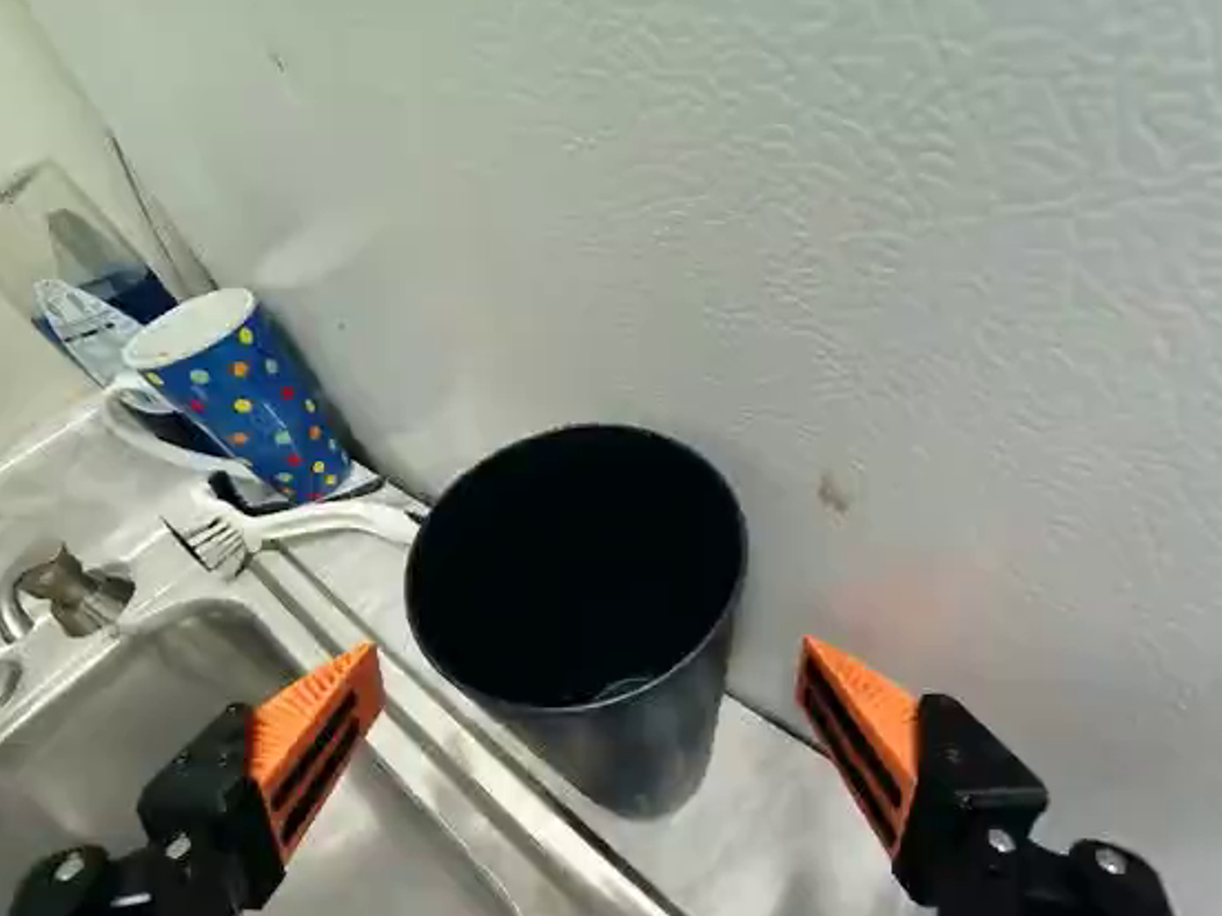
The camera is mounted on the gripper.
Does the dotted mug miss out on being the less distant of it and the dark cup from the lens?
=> Yes.
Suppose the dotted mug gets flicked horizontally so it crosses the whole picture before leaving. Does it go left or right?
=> Right.
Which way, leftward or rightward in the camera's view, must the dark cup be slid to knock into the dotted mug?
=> Leftward.
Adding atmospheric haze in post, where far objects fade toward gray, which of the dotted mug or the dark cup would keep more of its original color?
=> The dark cup.
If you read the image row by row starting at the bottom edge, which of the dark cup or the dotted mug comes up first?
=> The dark cup.
